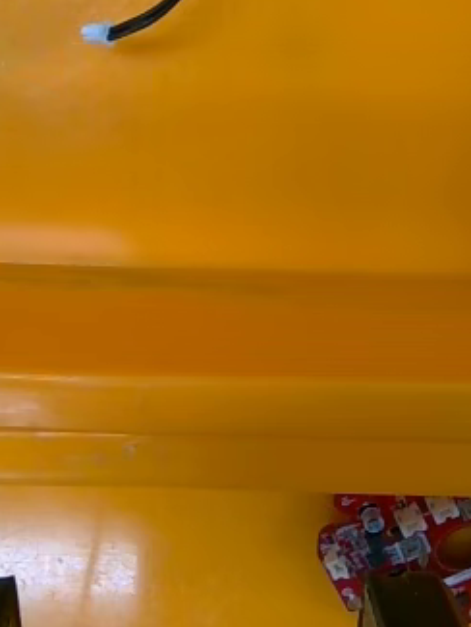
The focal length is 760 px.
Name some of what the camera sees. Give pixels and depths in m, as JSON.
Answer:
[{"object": "board", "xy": [454, 552], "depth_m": 0.270}]

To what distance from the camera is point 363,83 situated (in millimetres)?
216

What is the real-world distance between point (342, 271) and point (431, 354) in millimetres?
51

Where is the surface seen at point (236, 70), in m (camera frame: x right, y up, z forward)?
(0.000, 0.070, 0.213)

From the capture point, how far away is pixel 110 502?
26.2 cm

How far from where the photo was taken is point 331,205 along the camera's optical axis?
229 mm

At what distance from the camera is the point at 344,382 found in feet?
0.586

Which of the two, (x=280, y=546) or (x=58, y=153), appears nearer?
(x=58, y=153)

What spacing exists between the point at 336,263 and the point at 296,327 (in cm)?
4.0

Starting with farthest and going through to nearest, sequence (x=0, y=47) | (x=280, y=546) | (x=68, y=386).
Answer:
(x=280, y=546) > (x=0, y=47) > (x=68, y=386)

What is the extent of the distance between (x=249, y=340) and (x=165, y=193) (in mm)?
57

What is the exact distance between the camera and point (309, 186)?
8.91 inches

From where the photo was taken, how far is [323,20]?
0.685ft

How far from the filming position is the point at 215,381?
177mm

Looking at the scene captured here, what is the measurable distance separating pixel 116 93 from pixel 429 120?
0.092 m

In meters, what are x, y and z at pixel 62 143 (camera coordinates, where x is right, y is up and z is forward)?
(-0.051, 0.050, 0.218)

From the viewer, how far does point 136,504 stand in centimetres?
26.3

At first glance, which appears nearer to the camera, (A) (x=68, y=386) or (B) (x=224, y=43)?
(A) (x=68, y=386)
